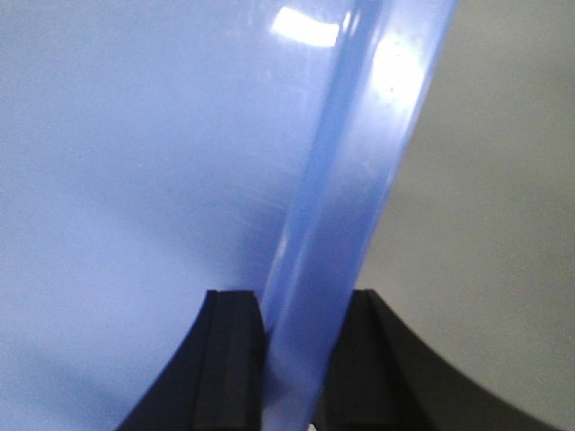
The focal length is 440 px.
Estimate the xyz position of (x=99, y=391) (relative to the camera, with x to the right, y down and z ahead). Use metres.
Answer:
(-0.070, 0.071, 0.167)

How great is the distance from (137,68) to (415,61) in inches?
3.50

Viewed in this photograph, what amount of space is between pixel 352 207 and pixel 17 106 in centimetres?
12.2

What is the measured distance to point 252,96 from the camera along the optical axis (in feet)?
0.446

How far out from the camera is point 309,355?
0.090 meters

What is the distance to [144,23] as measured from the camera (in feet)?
0.449

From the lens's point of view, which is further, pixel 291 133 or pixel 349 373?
pixel 291 133

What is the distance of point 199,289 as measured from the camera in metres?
0.150

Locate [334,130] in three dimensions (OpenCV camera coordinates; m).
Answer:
(0.013, -0.019, 0.123)

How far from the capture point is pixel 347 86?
0.122m

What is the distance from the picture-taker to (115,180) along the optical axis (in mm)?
145

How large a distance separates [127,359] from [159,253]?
45mm

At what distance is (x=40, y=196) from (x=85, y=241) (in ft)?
0.072

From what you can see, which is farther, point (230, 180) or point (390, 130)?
point (230, 180)

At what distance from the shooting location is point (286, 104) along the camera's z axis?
0.135 m

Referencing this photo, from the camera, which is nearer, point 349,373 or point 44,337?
point 349,373

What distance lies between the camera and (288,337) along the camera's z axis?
0.302ft

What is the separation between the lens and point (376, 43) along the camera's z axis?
9.2 cm

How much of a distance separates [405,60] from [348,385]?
0.063 meters

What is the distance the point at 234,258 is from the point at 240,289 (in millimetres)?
11

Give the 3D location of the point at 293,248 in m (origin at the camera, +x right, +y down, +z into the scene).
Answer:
(0.002, 0.014, 0.126)
